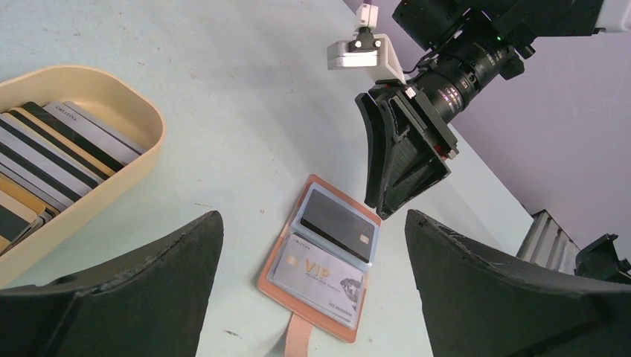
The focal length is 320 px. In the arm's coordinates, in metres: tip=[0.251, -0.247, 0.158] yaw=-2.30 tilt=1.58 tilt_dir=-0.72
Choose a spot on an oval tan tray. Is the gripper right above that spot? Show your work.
Oval tan tray: at (97, 197)
Where the gripper would land: (221, 311)
Gap right in the picture ≈ -0.108 m
Gap up in the picture ≈ 0.052 m
Picture right, in the arm's axes = (cos(yaw), sin(yaw)) = (cos(-2.30), sin(-2.30)) = (-0.666, -0.746)
Picture up, in the arm's axes = (-sin(yaw), cos(yaw)) = (0.746, -0.666)
Move = gap right × picture right + gap up × picture up = -0.108 × (-0.666, -0.746) + 0.052 × (0.746, -0.666) = (0.111, 0.046) m
Target = tip + move = (0.251, -0.247) + (0.111, 0.046) = (0.362, -0.201) m
Distance to move = √(0.111² + 0.046²) = 0.120 m
Lined up (within 0.02 m)? 0.120 ≥ 0.02, so no
